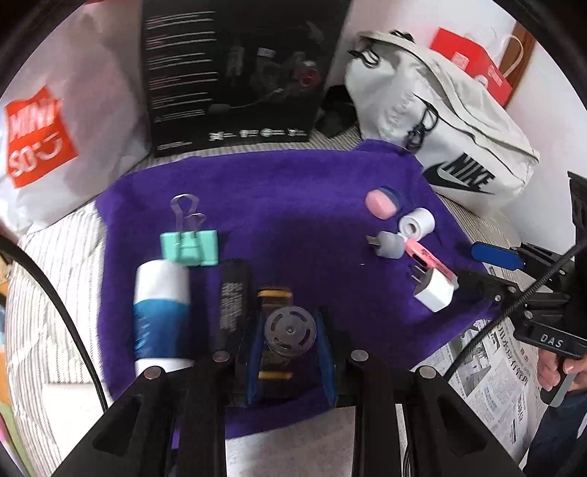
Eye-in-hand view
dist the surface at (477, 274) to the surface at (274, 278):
15.8 cm
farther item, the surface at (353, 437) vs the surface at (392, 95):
The surface at (392, 95)
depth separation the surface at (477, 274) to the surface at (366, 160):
11.5 cm
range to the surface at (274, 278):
16.8 cm
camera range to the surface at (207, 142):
24.6 cm
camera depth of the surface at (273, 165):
20.9 cm
